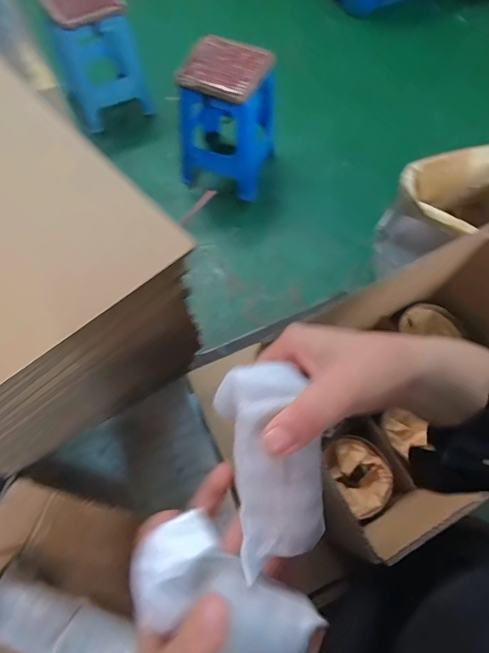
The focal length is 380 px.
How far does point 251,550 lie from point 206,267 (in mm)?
1272

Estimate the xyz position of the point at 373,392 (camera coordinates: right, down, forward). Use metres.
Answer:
(0.077, 0.040, 0.230)

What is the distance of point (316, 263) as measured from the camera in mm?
1618

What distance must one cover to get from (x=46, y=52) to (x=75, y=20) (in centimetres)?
17.2

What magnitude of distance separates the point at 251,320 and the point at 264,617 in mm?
1180

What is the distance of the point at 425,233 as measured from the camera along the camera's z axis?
100.4 cm

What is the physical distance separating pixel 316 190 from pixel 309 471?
1712 mm

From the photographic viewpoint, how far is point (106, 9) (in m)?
1.51

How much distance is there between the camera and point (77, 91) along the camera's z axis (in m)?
1.65

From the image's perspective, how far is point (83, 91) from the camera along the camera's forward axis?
65.34 inches

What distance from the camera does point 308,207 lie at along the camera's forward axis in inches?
67.78

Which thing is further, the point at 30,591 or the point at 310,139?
the point at 310,139

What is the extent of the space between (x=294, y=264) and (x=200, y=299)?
478 millimetres

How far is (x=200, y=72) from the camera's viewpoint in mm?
1317

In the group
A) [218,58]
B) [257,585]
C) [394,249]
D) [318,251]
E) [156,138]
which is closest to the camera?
[257,585]

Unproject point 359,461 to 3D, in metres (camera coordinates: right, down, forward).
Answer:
(0.181, 0.212, 0.605)

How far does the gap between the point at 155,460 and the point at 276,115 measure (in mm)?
1540

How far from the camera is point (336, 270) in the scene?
163.0 cm

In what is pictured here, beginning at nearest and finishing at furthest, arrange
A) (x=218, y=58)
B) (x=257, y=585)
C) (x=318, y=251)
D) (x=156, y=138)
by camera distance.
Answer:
(x=257, y=585) → (x=218, y=58) → (x=318, y=251) → (x=156, y=138)

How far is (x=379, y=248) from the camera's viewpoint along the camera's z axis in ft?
3.63

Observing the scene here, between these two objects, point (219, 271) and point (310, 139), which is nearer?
point (219, 271)

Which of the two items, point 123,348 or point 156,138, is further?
point 156,138

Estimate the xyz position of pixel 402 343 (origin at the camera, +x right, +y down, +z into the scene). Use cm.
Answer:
(10.3, 1.1, 25.1)
